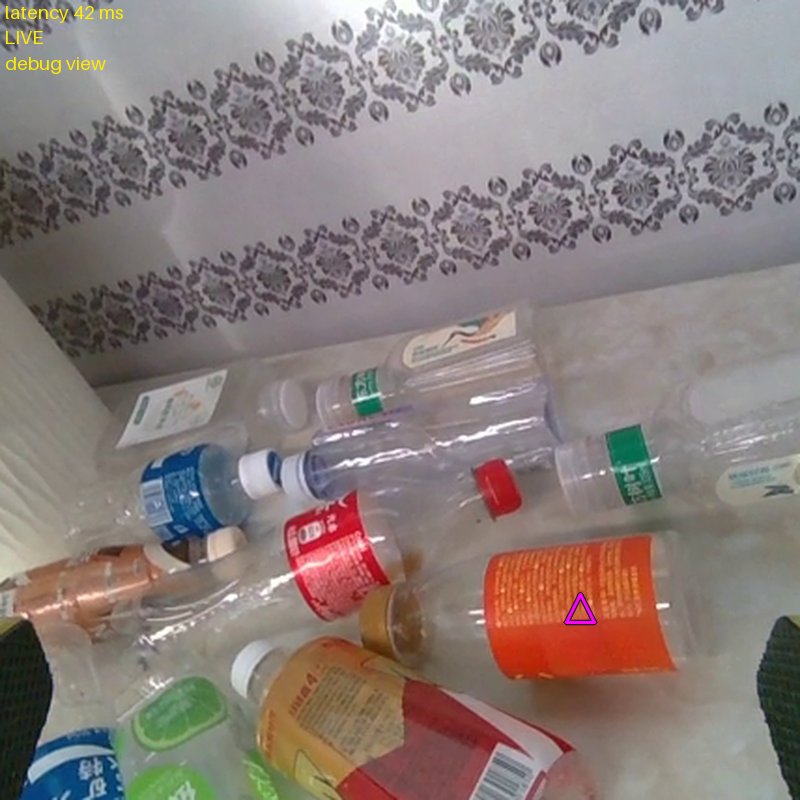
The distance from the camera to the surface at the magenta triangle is 30.6 cm.
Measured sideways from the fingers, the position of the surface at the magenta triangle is 7.4 cm to the right.
